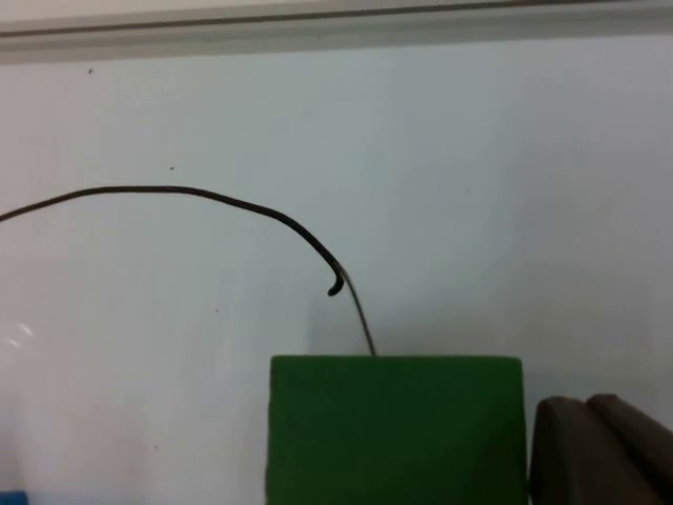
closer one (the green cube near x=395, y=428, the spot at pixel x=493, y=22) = the green cube near x=395, y=428
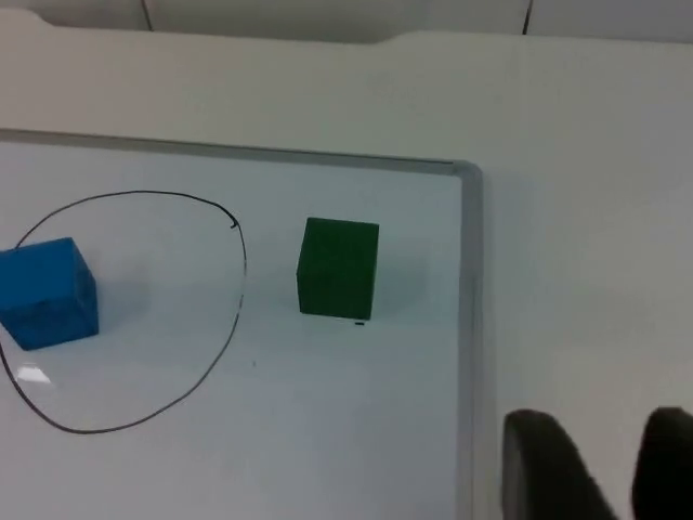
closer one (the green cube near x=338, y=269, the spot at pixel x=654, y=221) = the green cube near x=338, y=269
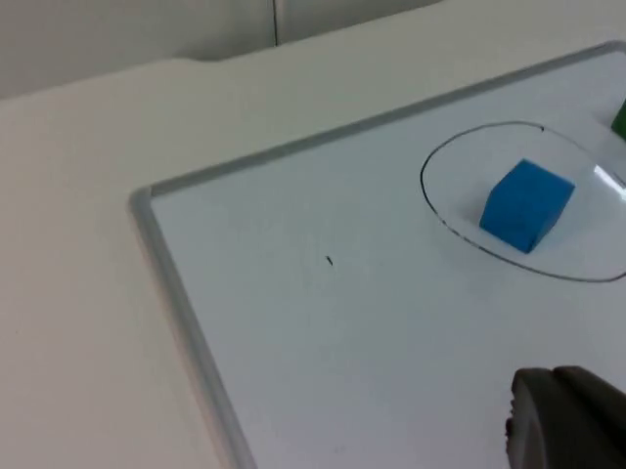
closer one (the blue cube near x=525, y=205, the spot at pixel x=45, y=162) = the blue cube near x=525, y=205
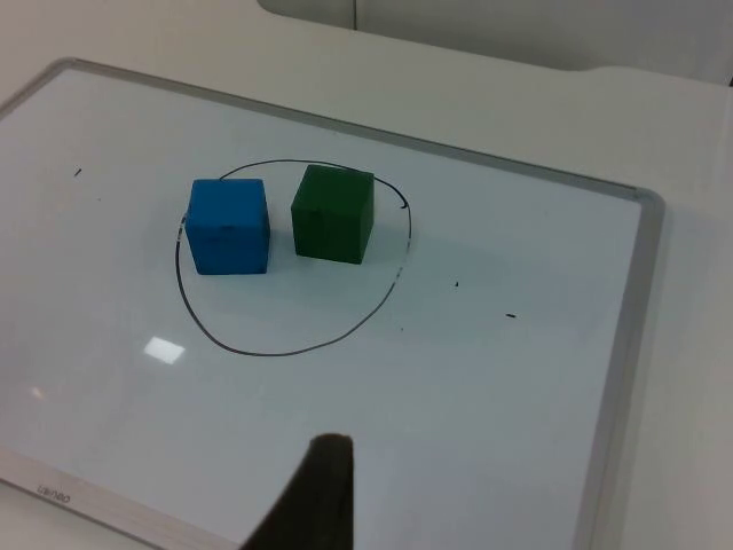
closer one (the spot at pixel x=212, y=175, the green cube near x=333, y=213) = the green cube near x=333, y=213
